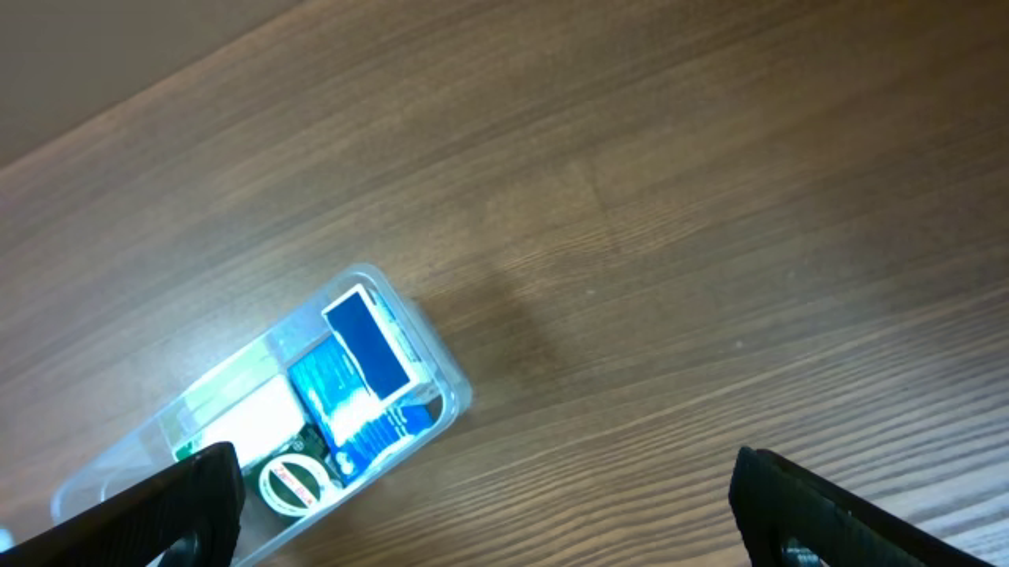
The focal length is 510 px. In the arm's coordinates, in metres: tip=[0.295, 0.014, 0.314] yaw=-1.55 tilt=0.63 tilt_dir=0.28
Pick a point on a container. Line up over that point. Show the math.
Container: pixel (341, 391)
Where the gripper would land: (576, 394)
Offset right in the image ~ -0.185 m
Offset up in the image ~ 0.002 m
Image right, in the arm's axes = (cos(yaw), sin(yaw)) = (cos(-1.55), sin(-1.55)) = (0.021, -1.000)
Image up, in the arm's axes = (-sin(yaw), cos(yaw)) = (1.000, 0.021)
Move = offset right * image right + offset up * image up = -0.185 * (0.021, -1.000) + 0.002 * (1.000, 0.021) = (-0.002, 0.185) m
Target = tip + move = (0.295, 0.014) + (-0.002, 0.185) = (0.293, 0.199) m
Length of the move = sqrt((-0.002)**2 + 0.185**2) = 0.185 m
Already lined up (within 0.02 m)? 0.185 >= 0.02, so no
